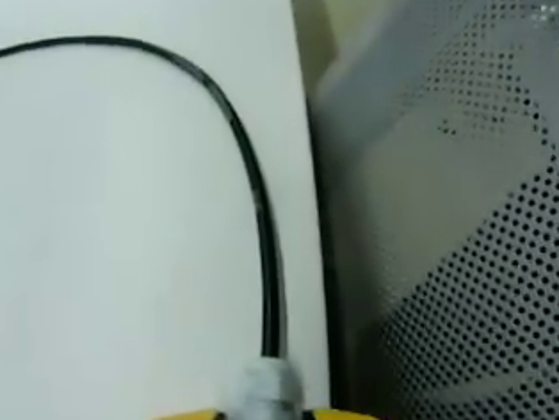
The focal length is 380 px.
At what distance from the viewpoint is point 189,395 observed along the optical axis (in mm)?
119

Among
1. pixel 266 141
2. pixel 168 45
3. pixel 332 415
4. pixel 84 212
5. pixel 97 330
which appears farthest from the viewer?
pixel 168 45

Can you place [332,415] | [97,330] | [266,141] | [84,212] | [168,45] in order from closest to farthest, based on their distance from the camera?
[332,415] < [97,330] < [84,212] < [266,141] < [168,45]

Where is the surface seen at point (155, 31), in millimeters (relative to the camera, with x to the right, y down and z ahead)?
(-81, -122, 224)

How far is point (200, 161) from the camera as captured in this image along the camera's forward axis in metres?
0.170

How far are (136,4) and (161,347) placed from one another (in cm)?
25.1

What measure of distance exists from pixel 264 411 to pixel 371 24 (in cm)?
17.1

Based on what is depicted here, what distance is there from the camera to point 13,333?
122 millimetres

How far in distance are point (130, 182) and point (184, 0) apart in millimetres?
170

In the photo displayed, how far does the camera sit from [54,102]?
0.188m

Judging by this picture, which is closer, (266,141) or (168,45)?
(266,141)

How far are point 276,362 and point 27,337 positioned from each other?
0.102 metres

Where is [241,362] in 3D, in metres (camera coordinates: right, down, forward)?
(-0.014, 0.055, 0.127)

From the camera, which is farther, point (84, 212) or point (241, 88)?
point (241, 88)

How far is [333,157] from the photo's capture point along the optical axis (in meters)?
0.193

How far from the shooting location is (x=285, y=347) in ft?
0.429

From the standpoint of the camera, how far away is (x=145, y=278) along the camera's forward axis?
0.460 feet

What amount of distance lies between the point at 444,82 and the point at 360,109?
2.02 inches

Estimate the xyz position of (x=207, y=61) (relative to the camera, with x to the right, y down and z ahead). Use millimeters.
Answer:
(-42, -89, 209)

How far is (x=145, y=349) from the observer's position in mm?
126

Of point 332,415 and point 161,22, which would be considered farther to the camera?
point 161,22

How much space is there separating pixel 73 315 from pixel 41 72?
17.2 centimetres

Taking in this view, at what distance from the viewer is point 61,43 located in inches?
8.59
